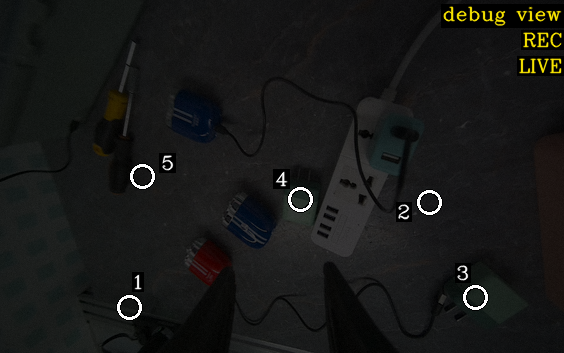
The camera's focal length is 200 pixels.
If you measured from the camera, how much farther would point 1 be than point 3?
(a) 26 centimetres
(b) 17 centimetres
a

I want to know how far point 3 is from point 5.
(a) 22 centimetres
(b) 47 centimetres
b

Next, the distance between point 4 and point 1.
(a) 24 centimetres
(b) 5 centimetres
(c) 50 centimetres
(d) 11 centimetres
c

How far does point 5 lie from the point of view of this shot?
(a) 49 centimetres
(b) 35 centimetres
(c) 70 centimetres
b

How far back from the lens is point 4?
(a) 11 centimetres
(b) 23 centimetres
b

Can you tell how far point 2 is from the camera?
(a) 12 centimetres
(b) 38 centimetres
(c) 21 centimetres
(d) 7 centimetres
c

